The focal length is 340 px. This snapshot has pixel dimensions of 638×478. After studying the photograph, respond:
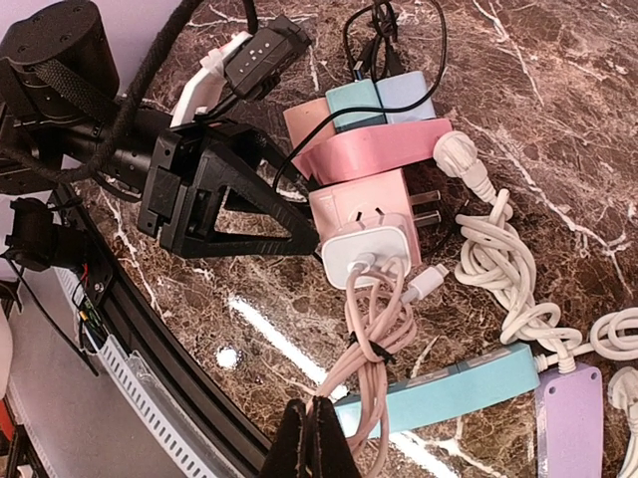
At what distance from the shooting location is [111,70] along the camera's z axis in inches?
6.31

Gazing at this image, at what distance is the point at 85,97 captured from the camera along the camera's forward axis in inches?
5.92

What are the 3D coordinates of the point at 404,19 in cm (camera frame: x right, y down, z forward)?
(11.1, -25.9, 33.5)

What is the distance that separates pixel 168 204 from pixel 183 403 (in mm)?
272

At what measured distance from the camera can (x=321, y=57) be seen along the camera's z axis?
1.195ft

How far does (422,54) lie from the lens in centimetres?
31.8

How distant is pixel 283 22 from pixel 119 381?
0.448 metres

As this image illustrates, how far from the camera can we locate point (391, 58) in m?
0.327

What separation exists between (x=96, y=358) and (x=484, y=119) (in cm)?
56.6

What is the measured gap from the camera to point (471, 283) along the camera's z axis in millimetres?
228

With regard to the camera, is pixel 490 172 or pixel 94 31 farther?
pixel 490 172

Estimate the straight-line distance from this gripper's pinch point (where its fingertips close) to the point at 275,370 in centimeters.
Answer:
22.9

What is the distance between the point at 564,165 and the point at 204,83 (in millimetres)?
301

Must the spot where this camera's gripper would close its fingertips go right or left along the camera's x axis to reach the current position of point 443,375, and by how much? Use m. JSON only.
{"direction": "right", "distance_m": 0.096}

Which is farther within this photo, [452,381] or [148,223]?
[452,381]

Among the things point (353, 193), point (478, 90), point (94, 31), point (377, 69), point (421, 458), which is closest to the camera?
point (94, 31)

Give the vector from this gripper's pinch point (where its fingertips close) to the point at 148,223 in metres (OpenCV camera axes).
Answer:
(-0.091, -0.061, 0.084)

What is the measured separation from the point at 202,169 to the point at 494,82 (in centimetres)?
29.5

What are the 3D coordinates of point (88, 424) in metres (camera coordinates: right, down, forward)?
(-0.338, 0.282, 0.392)

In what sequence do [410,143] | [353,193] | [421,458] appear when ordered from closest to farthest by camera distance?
1. [353,193]
2. [410,143]
3. [421,458]

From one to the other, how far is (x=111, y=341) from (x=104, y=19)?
519mm

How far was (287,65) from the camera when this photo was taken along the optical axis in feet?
0.606

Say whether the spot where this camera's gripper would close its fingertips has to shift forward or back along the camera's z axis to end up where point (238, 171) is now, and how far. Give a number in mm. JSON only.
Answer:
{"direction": "forward", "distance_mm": 73}

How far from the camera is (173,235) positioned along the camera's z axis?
0.568ft

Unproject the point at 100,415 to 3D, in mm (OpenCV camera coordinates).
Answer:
(-303, 255, 385)

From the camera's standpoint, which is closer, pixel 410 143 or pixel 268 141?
pixel 410 143

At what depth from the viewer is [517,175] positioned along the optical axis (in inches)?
10.32
